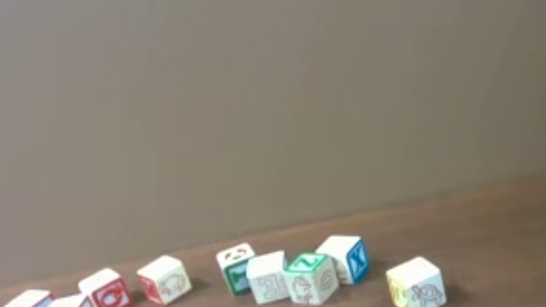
Question: What's the 3D distance the spot at (x=445, y=271) to the spot at (x=161, y=145)? In cm, please. A rough figure will do.
Answer: 31 centimeters

Question: Guess how far the spot at (x=144, y=258) is from the lens. In cm, please. A rough figure will do.
Answer: 68 centimeters

Question: How much farther from the camera is the spot at (x=161, y=145) than the spot at (x=445, y=271)? In cm, please. A rough figure will do.
Answer: 17 centimeters

Question: From this vantage point, how far off is the spot at (x=142, y=63)? In cm, please. A rough figure will do.
Answer: 62 centimeters

Question: 27 centimeters — is the spot at (x=455, y=197) closer than that to the camera? (yes/no)
Answer: no

Question: Is the spot at (x=482, y=63) more distant from the camera than 30 centimeters? (yes/no)
Answer: yes

Question: How far would I have to move to get from the spot at (x=482, y=63) to the spot at (x=142, y=63) in a straight line? In cm, please. A rough figure will do.
Answer: 32 centimeters

Question: Estimate the distance between the camera and the spot at (x=443, y=216). In cm, please. A rough figure will do.
Answer: 57 centimeters

